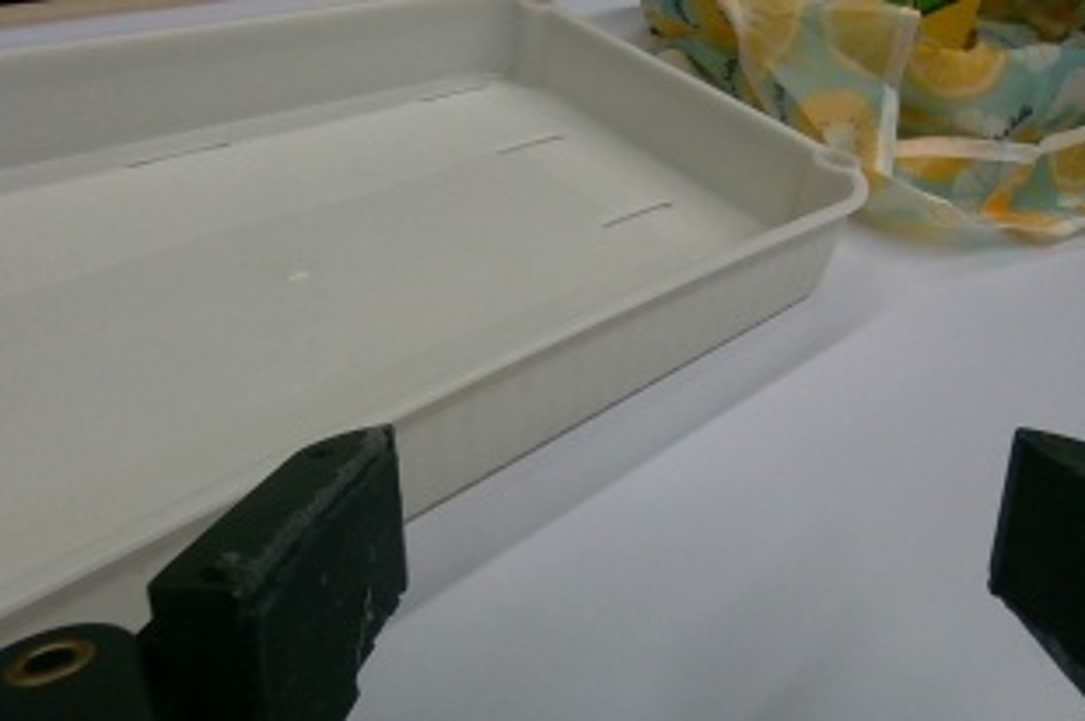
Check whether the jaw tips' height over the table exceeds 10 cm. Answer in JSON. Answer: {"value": false}
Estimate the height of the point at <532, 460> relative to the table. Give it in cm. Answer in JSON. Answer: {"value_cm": 0.0}
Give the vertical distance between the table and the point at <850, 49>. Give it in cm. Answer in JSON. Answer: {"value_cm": 5.8}
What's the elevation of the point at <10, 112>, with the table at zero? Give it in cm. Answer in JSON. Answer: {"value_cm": 2.4}
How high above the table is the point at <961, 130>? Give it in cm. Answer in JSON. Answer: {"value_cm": 3.6}
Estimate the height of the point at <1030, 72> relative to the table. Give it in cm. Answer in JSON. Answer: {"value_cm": 5.4}
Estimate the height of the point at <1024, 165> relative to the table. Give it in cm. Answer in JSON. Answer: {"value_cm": 2.2}
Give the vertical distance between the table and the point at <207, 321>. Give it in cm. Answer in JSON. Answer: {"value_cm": 0.0}
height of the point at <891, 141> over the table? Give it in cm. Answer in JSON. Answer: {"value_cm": 3.2}
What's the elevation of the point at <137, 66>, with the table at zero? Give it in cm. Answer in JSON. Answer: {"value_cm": 3.2}
